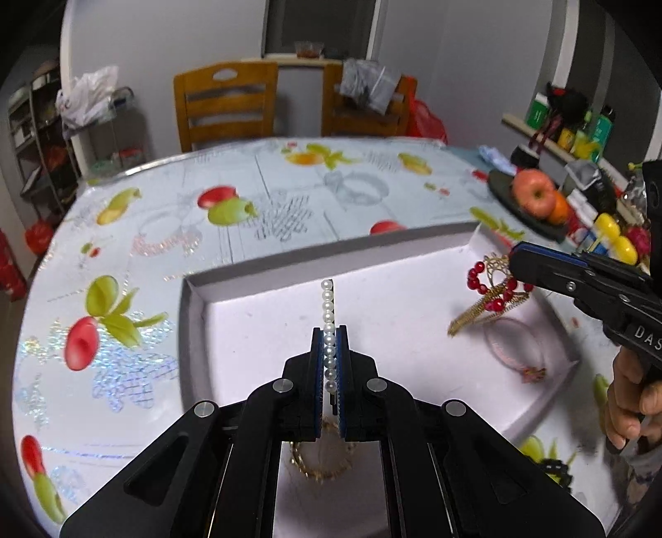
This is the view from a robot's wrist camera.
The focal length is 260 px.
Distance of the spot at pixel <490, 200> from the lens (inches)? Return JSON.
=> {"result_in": 14.8}
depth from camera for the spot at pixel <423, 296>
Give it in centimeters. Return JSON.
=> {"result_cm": 21.5}
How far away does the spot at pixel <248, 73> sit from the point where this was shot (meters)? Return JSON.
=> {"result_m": 0.706}
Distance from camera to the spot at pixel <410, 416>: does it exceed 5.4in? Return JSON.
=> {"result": false}
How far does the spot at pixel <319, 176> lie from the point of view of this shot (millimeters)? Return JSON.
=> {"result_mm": 338}
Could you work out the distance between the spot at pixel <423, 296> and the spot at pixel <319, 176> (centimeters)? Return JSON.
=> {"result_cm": 22.2}
